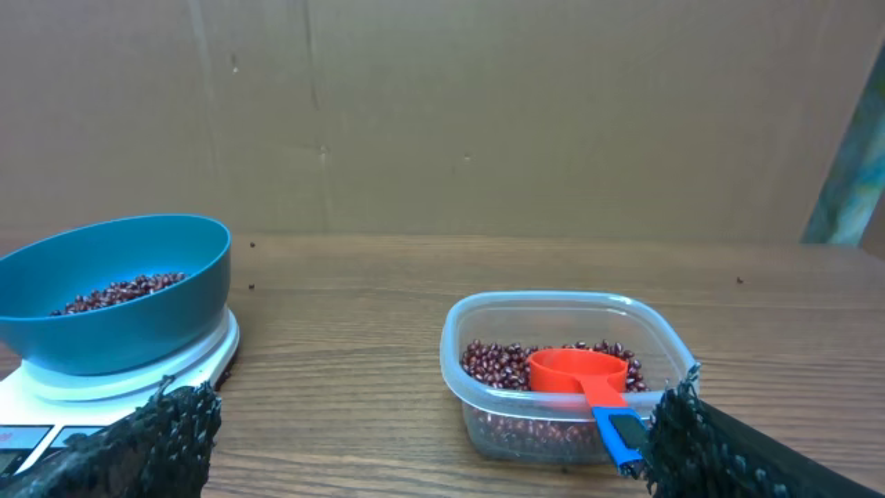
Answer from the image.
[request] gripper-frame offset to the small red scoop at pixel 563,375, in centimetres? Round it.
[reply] 8 to the right, 12 down, 15 forward
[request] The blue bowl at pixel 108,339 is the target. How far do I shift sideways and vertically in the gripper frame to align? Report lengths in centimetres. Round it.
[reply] 22 to the left, 10 down
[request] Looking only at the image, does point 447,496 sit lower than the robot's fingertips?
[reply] yes
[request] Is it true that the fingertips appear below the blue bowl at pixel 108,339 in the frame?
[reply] yes
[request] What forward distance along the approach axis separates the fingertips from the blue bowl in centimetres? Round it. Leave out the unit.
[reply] 16
